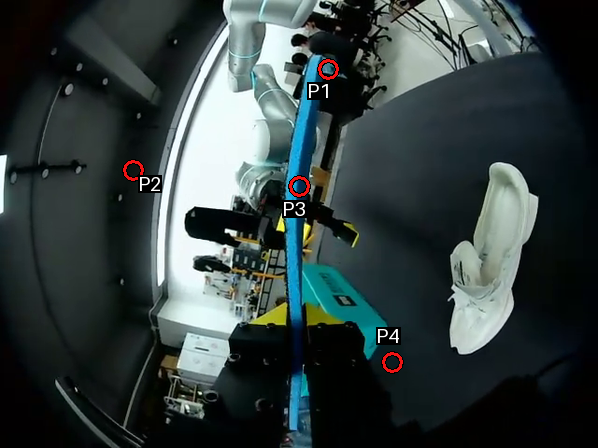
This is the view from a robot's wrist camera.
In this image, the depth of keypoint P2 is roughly 2.3 m.
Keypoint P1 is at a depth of 1.8 m.
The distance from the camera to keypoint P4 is 0.4 m.
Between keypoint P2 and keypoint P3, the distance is 3.5 m.
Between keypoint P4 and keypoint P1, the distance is 2.7 m.
